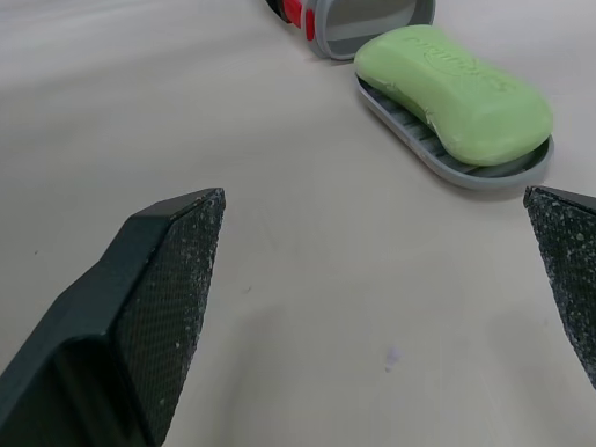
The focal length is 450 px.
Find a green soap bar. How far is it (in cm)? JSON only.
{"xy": [488, 117], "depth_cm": 16.4}
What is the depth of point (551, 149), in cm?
17.1
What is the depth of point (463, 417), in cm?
10.8
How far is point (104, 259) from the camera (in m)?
0.066
